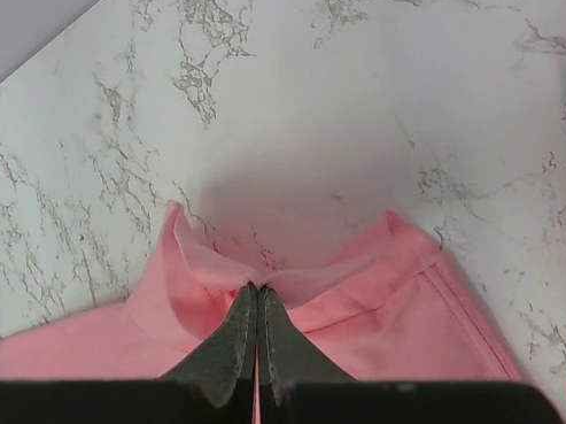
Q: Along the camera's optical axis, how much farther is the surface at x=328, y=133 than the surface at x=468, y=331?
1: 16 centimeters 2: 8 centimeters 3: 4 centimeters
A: 3
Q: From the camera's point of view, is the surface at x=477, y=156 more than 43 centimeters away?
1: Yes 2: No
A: 2
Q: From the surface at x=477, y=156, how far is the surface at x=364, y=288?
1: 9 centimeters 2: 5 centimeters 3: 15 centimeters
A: 1
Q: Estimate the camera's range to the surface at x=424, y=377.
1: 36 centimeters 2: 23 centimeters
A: 2
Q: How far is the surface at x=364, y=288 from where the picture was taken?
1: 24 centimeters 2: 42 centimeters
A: 1
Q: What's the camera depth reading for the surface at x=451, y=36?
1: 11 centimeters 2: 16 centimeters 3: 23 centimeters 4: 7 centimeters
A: 3
